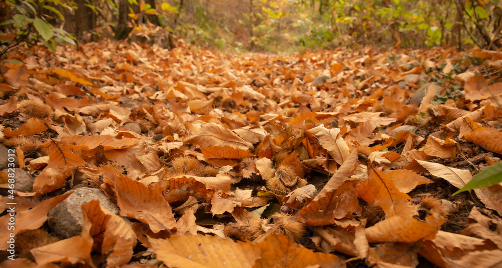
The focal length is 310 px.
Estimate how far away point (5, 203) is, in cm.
37.3
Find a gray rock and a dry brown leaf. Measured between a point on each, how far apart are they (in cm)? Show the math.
Gray rock: at (73, 211), depth ≈ 35.6 cm
Dry brown leaf: at (406, 225), depth ≈ 32.3 cm
Gap across the image ≈ 36.1 cm
Depth gap = 35.6 − 32.3 = 3.3 cm
Distance = √(gap across the image² + depth gap²) = √(36.1² + 3.3²) = 36.3 cm
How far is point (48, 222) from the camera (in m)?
0.36
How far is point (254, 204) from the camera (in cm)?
45.4
